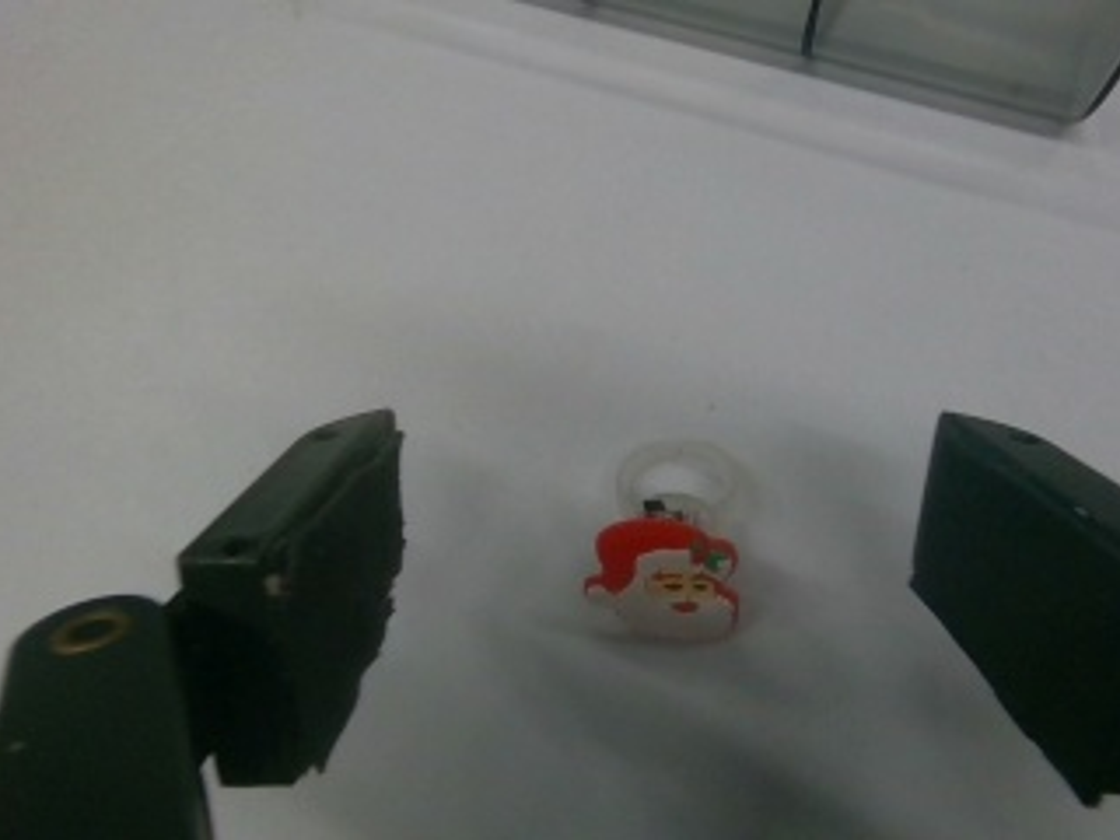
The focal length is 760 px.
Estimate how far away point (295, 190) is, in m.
0.17
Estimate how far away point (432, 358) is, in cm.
14.9
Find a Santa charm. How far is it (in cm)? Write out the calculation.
Position in the image: (670, 565)
Opposite edges: (596, 540), (726, 540)
Apparent size = 726 - 596 = 130 px
Real size ≈ 2.0 cm
Depth = focal length * real size / apparent size = 760 * 2.0 / 130 = 11.7 cm
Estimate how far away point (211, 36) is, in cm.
19.9
